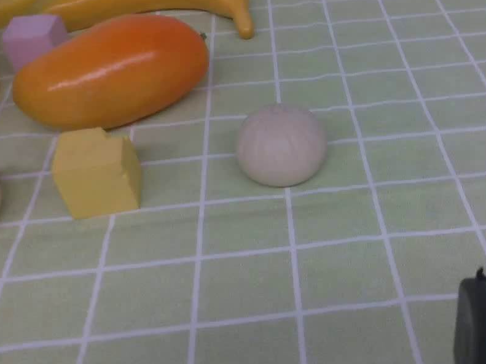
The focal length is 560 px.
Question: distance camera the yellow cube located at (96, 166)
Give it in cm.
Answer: 29.0 centimetres

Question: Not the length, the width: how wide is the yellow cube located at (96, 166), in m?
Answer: 0.046 metres

